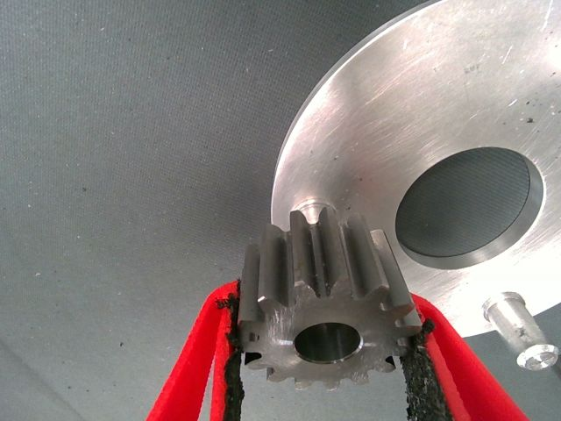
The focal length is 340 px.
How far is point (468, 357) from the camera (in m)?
0.066
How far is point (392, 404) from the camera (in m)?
0.192
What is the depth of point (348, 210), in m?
0.113
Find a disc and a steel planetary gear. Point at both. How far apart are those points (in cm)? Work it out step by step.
Disc: at (427, 135), depth ≈ 10.0 cm
Steel planetary gear: at (328, 310), depth ≈ 7.0 cm
Difference in the image plane ≈ 5.4 cm
Depth difference = 10.0 - 7.0 = 3.0 cm
Total distance = sqrt(difference in the image plane^2 + depth difference^2) = sqrt(5.4^2 + 3.0^2) = 6.2 cm
